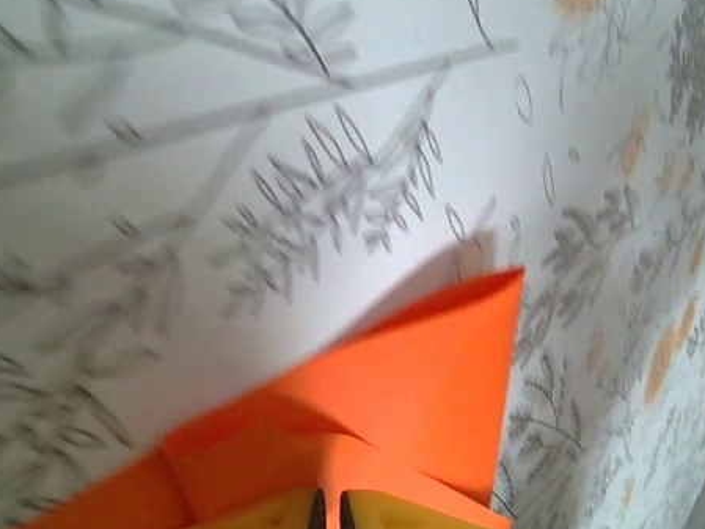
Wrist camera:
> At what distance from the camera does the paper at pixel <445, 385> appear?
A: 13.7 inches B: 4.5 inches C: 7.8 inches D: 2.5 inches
B
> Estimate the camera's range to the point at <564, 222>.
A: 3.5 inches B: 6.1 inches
B
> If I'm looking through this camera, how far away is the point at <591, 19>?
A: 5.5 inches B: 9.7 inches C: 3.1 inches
A
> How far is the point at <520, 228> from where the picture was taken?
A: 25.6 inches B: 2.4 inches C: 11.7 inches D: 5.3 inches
D
